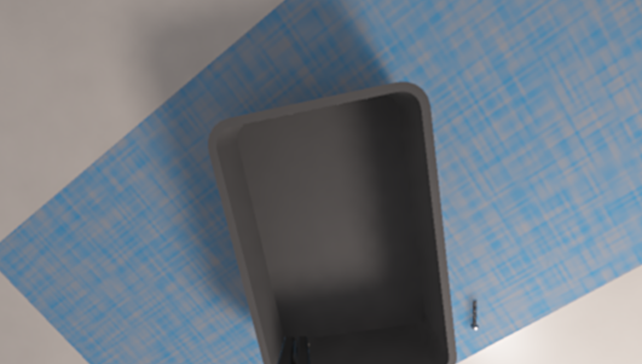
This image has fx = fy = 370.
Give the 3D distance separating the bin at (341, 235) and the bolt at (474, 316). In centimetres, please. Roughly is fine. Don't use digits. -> twelve centimetres
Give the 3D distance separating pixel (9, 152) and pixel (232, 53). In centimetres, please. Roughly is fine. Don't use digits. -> nineteen centimetres
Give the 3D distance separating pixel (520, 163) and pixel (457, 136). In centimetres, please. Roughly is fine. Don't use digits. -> five centimetres
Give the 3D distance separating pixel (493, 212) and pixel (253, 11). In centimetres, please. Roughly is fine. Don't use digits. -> twenty-two centimetres
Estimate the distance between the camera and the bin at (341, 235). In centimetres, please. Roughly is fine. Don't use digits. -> twenty-eight centimetres
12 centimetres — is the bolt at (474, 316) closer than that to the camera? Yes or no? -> no
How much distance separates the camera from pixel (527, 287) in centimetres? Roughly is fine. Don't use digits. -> thirty centimetres
